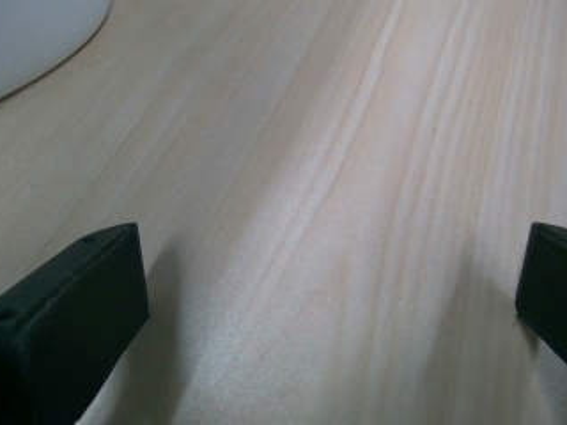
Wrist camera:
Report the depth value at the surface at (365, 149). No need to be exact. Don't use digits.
Twelve centimetres.
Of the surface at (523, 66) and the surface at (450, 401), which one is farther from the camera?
The surface at (523, 66).
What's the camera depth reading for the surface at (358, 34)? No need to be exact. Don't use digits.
Fourteen centimetres.
